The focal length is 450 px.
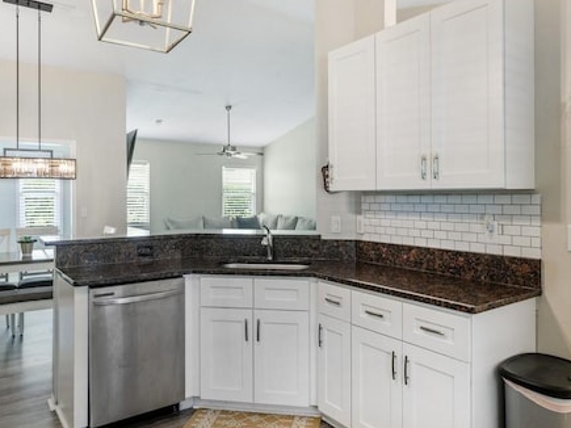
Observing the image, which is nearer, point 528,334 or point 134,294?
point 528,334

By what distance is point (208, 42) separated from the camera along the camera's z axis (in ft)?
16.7

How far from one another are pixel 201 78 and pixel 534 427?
17.7 ft

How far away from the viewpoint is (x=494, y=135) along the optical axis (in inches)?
80.3

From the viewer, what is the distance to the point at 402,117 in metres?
2.46

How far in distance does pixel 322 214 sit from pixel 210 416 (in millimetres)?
1516

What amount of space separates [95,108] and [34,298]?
8.87ft

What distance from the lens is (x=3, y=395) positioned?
123 inches

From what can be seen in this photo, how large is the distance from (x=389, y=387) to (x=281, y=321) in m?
0.76

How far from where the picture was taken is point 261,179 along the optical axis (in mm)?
10082

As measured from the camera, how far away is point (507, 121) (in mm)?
2030

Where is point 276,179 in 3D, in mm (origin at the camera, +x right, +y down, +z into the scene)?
(-198, -762, 9699)

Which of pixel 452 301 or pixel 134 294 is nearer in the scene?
pixel 452 301

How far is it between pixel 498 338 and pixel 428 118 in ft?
3.64

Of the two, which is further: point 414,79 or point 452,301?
point 414,79

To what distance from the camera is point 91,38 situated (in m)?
4.82

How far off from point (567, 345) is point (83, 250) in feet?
9.32

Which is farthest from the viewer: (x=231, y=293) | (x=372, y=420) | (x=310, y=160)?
(x=310, y=160)

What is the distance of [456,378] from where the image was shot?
1928 mm

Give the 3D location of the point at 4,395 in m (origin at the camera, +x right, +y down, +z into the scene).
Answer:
(-1.93, 1.25, 3.12)

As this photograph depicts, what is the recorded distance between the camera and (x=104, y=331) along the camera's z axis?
254 centimetres

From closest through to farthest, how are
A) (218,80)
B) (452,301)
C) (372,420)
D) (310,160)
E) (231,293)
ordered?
(452,301) < (372,420) < (231,293) < (218,80) < (310,160)

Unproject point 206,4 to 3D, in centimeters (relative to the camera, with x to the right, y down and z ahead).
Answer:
(-77, -205, 431)
